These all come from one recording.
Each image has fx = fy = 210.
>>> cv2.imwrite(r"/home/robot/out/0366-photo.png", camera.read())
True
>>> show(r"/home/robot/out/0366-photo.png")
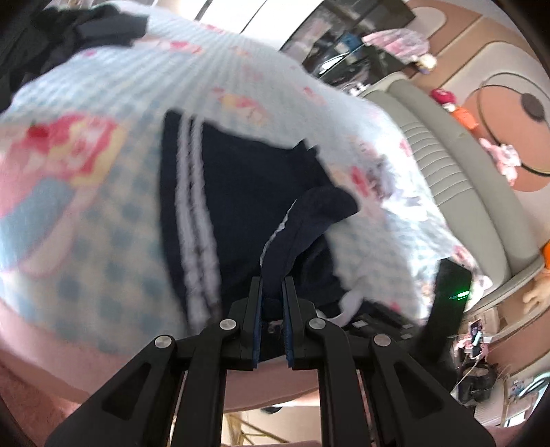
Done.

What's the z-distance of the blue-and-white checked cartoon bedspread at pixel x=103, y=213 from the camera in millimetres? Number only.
118

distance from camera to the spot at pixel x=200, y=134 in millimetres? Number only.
221

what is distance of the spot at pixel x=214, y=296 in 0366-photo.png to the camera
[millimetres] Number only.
140

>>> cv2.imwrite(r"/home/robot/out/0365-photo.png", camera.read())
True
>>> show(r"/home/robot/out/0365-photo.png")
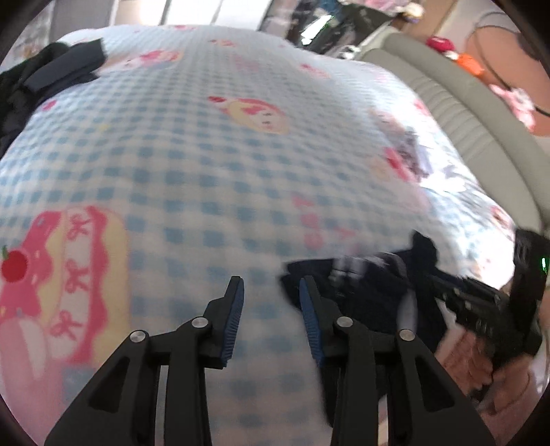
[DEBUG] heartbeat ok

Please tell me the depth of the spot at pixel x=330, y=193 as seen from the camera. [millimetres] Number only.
232

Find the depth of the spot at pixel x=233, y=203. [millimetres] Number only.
176

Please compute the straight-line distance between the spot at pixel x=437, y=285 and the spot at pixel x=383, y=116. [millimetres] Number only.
621

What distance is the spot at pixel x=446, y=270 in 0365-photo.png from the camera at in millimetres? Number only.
235

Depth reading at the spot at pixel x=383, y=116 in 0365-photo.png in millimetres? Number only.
550

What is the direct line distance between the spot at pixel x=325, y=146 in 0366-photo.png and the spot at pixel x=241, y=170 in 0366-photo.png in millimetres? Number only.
319

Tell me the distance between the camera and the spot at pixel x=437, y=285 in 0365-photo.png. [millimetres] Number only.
146

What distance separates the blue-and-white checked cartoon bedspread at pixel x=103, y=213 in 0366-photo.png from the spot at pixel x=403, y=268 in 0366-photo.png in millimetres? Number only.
451

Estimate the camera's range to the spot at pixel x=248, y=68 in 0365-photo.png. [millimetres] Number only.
444

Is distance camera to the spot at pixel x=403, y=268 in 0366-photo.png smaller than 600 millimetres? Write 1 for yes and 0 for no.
1

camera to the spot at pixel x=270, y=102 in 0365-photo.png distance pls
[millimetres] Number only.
337

